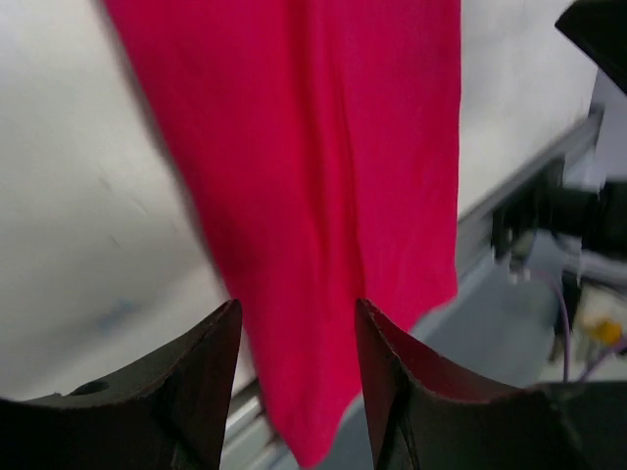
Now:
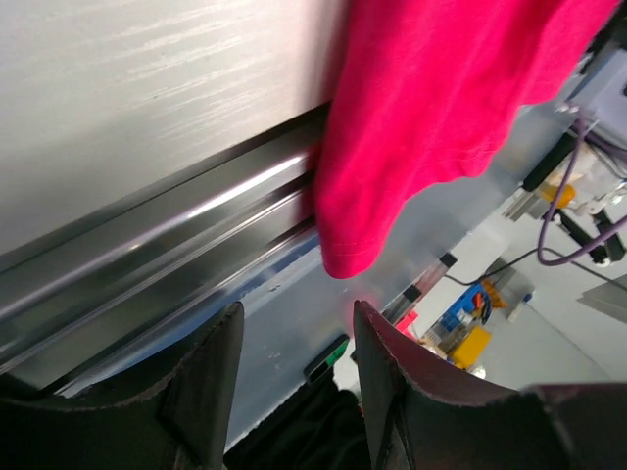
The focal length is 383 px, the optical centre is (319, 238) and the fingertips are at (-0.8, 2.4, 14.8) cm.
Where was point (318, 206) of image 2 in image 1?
[273, 424]
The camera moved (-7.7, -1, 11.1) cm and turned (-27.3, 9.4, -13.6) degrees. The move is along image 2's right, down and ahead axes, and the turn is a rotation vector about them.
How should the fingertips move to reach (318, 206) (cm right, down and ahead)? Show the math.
Match in image 1: (273, 424)
Lens distortion: small
With the camera's turn undone = (273, 424) rotated by (27.3, -9.4, 13.6) degrees = (195, 211)
Shift in x = 195 - 318 = -123 px
Pixels from centre = 195 - 319 = -124 px
Depth = (focal length × move right - pixels from centre × move ahead) / shift = (383 × (-7.7) - (-124) × 11.1) / (-123) = (-2949.1 - (-1376.4)) / (-123) = -1572.7 / (-123) = 12.8 cm
Right of the camera = (x - centre x) × depth / focal length = (318 - 319) × 12.8 / 383 = 0.0 cm
Down from the camera = (y - centre y) × depth / focal length = (206 - 238) × 12.8 / 383 = -1.1 cm
Offset = (right, down, depth) - fingertips = (0.0, -1.1, 12.8) - (-0.8, 2.4, 14.8) = (0.8, -3.5, -2.0) cm
Would the fingertips close on that exact spot? no
